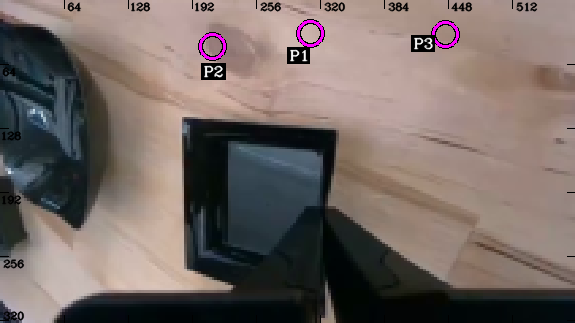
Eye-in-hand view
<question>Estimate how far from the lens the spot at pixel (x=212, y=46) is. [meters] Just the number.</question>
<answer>0.135</answer>
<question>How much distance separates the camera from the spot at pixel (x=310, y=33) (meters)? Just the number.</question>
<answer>0.114</answer>
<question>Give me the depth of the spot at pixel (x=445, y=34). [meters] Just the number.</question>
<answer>0.094</answer>
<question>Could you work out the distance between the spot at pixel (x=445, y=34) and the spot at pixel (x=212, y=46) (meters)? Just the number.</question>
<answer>0.087</answer>
